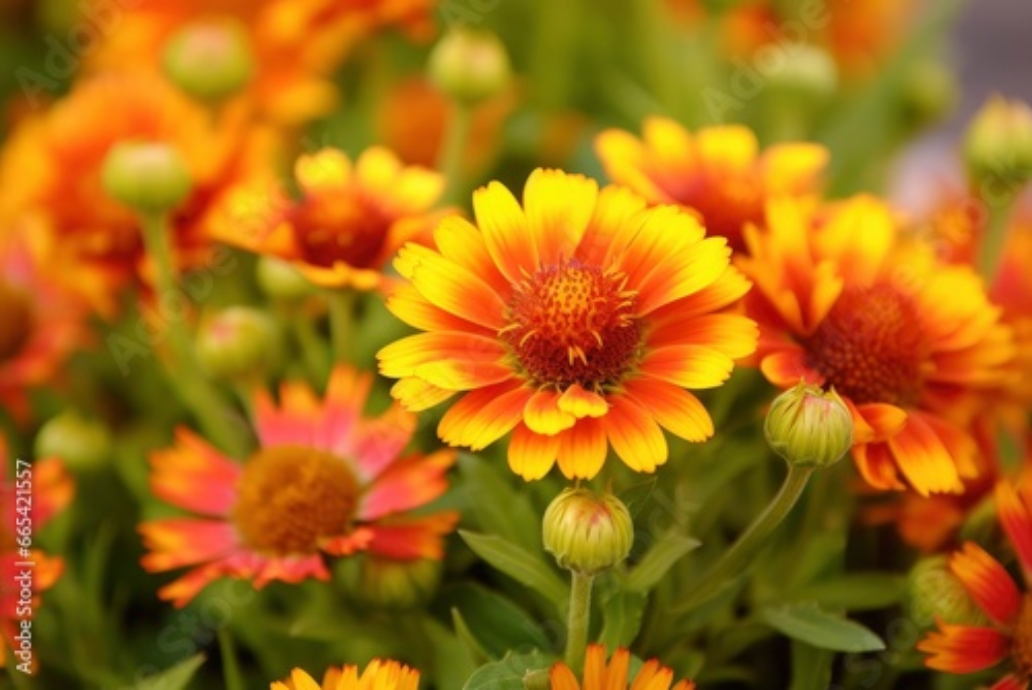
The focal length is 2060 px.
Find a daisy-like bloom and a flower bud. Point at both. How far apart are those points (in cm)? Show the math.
Daisy-like bloom: at (568, 327), depth ≈ 35.8 cm
Flower bud: at (389, 581), depth ≈ 38.3 cm
Difference in the image plane ≈ 5.7 cm
Depth difference = 38.3 - 35.8 = 2.5 cm
Distance = √(difference in the image plane² + depth difference²) = √(5.7² + 2.5²) = 6.2 cm
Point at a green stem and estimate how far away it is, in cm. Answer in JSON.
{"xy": [184, 350], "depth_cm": 43.4}
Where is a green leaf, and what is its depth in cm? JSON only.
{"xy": [820, 626], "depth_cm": 36.6}
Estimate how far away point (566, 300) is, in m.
0.36
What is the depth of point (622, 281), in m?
0.36
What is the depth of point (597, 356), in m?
0.36
